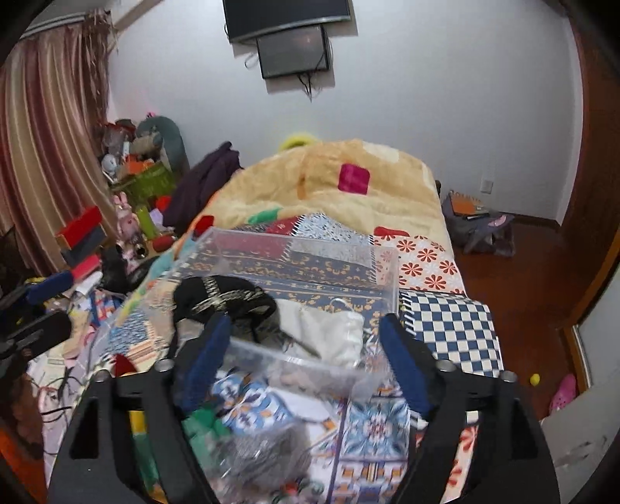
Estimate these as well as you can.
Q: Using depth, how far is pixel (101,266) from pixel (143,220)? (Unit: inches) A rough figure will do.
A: 15 inches
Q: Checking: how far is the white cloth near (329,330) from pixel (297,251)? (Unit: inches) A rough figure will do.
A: 5 inches
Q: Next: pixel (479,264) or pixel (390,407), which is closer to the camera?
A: pixel (390,407)
